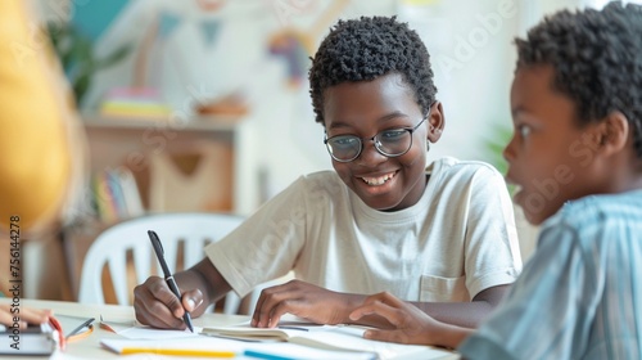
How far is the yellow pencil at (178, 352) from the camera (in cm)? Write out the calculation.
Opposite edges: (121, 350), (236, 354)
Actual size across the view ≈ 11.9 cm
Apparent size = √((236 − 121)² + (354 − 350)²) = 115 px
Focal length ≈ 1330 px
Distance from the camera = focal length × actual size ÷ apparent size = 1330 × 11.9 ÷ 115 = 137.6 cm
